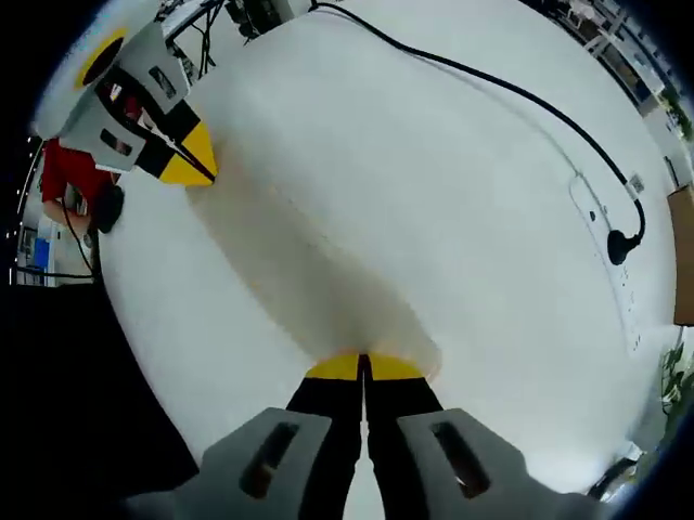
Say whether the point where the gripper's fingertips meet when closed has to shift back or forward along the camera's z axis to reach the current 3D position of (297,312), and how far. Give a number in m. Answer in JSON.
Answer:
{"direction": "forward", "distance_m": 0.025}

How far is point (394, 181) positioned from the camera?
0.514 ft

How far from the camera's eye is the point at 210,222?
169 millimetres

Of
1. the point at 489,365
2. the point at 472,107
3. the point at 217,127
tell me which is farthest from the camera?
the point at 217,127

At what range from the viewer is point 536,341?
132 mm

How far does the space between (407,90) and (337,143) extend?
0.282ft

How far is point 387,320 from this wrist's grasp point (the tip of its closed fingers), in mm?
23

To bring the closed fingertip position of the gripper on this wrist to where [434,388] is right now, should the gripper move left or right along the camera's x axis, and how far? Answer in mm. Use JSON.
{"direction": "right", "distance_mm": 42}

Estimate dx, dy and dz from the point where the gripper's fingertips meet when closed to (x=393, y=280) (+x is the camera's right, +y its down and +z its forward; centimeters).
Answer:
(1.1, -3.8, 2.2)

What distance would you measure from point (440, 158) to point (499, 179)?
51 mm

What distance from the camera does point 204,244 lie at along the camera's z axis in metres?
0.167

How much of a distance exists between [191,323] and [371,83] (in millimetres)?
276

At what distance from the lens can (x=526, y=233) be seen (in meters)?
0.143

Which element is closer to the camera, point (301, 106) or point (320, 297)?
point (320, 297)

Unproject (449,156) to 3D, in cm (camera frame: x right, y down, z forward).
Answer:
(6.9, -7.5, 15.5)

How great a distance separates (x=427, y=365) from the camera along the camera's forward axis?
0.460 ft

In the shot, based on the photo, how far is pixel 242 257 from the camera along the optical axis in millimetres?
162

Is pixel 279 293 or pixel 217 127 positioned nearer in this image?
pixel 279 293

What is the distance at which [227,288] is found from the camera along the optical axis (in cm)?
16.0

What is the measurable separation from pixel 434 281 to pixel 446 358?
0.056 meters

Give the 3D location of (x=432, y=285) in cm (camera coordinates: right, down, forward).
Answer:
(4.8, 2.1, 14.6)

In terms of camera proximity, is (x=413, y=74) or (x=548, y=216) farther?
(x=413, y=74)

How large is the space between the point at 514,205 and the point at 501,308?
3.12 inches

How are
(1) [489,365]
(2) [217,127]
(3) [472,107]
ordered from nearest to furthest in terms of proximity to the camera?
(1) [489,365]
(3) [472,107]
(2) [217,127]

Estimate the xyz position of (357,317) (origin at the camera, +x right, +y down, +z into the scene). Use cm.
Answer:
(-0.1, 4.3, 14.9)

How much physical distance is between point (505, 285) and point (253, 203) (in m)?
0.202

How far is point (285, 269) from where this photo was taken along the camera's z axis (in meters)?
0.157
